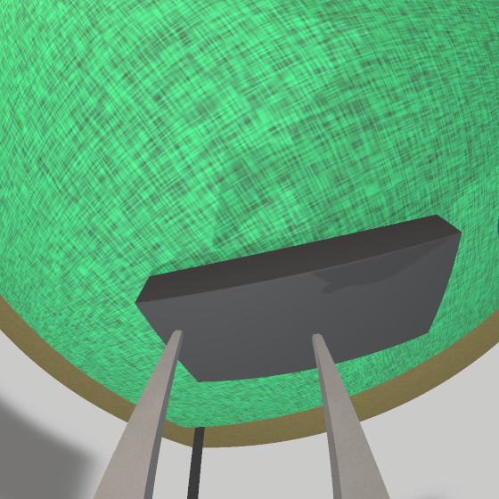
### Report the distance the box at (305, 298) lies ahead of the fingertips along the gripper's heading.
~2.5 centimeters

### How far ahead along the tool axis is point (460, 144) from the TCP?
~6.2 centimeters

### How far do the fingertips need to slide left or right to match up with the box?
Right 3.3 centimeters

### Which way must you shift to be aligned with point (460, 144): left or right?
Right

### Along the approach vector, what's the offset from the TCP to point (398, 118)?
~6.1 centimeters

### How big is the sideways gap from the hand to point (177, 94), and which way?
Left 3.8 centimeters

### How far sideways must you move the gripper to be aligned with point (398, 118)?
Right 8.9 centimeters

